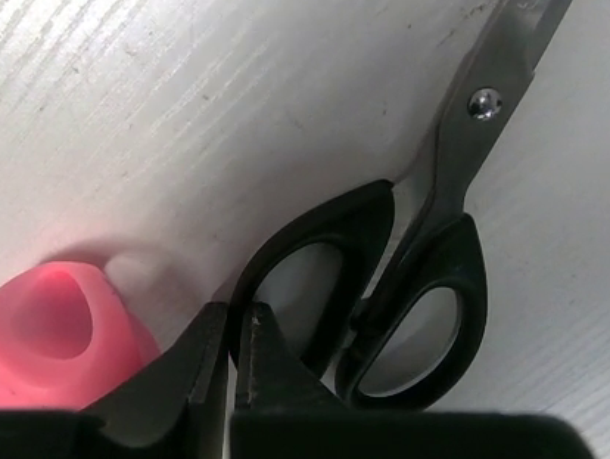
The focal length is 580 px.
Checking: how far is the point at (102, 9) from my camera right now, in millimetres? 115 mm
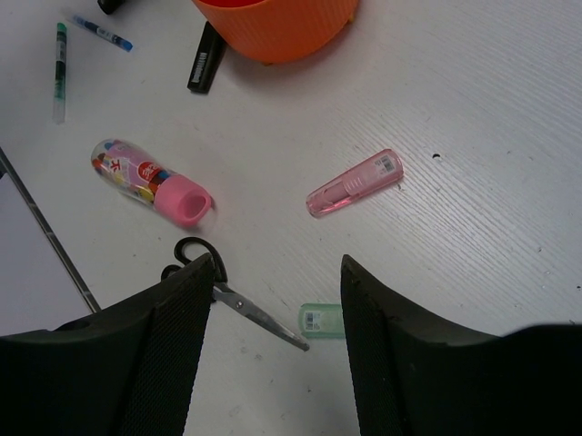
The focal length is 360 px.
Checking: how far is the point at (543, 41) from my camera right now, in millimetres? 273 mm
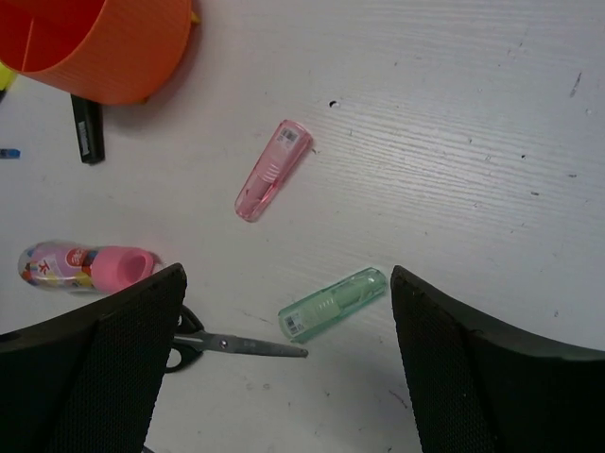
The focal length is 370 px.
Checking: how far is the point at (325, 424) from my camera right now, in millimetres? 273 mm
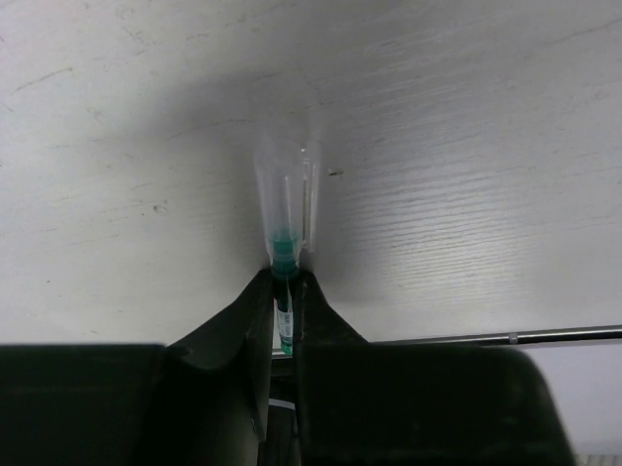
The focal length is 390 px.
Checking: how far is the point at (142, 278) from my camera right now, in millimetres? 155 mm
